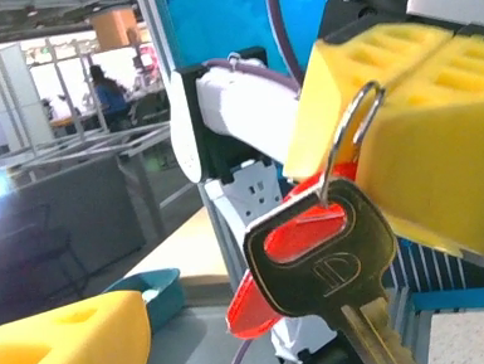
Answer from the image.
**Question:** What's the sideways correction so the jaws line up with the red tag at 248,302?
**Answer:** left by 1.3 cm

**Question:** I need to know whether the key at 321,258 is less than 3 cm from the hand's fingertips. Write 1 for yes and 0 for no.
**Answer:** 1

